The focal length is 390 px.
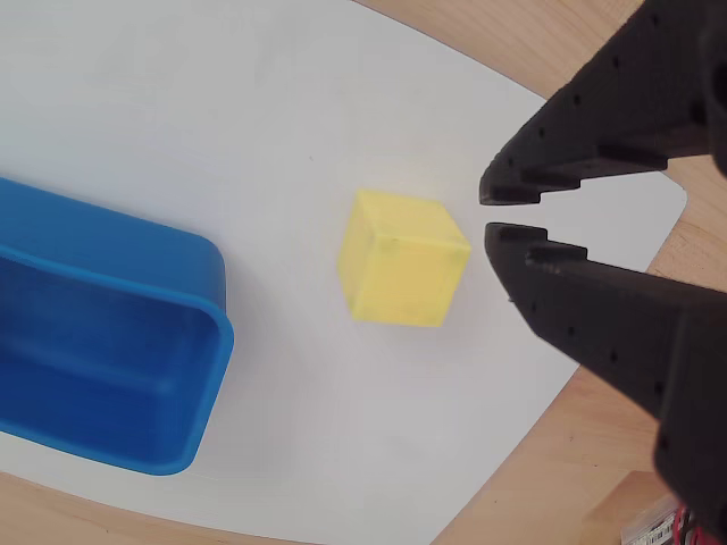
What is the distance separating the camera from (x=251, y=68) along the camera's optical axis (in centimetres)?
21.2

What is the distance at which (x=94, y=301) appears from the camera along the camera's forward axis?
0.827 feet

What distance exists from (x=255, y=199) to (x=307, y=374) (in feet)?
0.447

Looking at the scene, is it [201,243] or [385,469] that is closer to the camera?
[201,243]

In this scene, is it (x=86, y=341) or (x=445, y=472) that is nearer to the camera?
(x=86, y=341)

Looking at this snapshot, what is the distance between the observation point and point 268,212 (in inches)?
9.74

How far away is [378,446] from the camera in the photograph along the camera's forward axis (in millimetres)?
340

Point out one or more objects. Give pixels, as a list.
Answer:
- cube (403, 259)

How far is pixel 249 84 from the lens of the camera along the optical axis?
0.215m

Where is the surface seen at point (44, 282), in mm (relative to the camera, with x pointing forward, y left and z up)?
(244, 177, 10)

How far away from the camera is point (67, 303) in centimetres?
25.1

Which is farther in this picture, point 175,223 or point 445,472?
point 445,472

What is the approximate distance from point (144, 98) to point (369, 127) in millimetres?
125

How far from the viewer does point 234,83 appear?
21.5 centimetres

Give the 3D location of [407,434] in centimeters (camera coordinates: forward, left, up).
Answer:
(33.6, -6.4, -11.6)

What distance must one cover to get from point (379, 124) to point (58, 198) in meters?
0.193

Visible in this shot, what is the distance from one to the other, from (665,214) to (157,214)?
0.332 meters

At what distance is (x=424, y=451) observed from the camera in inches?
13.62
